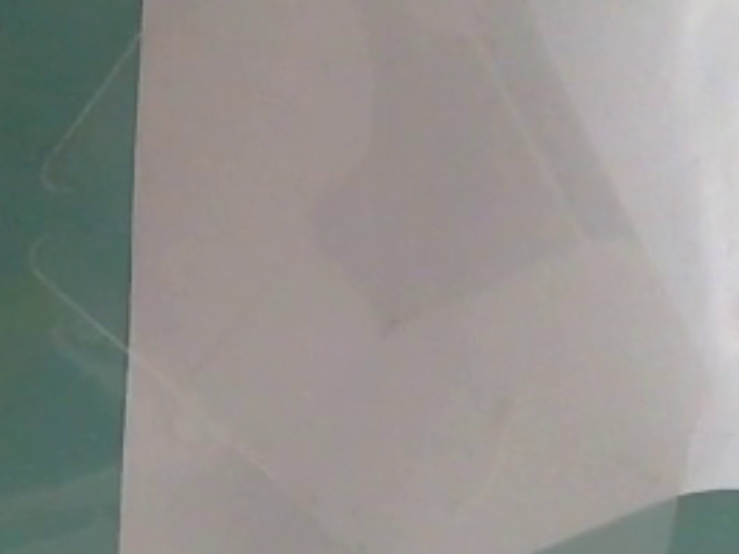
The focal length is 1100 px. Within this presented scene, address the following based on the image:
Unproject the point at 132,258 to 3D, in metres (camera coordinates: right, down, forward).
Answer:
(-0.027, -0.002, 0.121)

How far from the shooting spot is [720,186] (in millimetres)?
221

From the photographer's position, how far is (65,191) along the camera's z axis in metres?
0.11

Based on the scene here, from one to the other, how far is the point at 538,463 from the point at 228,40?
0.10 m

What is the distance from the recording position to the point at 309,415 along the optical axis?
0.15 meters

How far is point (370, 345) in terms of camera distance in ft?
0.51

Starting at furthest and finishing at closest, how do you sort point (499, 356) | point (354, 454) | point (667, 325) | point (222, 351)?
point (667, 325) > point (499, 356) > point (354, 454) > point (222, 351)

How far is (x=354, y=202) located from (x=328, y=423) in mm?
30

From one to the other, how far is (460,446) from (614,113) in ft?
0.20

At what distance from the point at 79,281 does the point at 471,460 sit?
0.273 feet

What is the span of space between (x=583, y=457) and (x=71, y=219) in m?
0.12

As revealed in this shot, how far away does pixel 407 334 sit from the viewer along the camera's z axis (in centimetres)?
16.0

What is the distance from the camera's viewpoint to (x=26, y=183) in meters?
0.11

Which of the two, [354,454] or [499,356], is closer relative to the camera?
[354,454]

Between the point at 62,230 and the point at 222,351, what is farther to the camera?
the point at 222,351

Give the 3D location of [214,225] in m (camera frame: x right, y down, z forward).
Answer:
(-0.019, -0.006, 0.129)

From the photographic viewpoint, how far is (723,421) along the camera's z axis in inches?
9.49

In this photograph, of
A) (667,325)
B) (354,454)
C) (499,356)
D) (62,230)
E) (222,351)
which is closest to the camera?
(62,230)

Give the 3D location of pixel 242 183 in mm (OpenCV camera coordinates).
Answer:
(-15, -11, 131)

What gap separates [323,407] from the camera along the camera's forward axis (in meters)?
0.15

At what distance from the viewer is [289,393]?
14.4cm

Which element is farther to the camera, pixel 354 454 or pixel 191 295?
pixel 354 454

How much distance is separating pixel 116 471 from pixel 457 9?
0.258 feet
